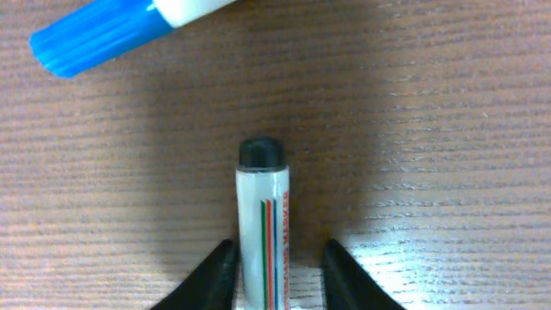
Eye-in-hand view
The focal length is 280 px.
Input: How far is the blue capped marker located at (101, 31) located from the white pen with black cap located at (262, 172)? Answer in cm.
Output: 6
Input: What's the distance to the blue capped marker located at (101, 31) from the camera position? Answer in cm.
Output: 8
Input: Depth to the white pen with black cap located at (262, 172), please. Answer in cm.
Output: 8
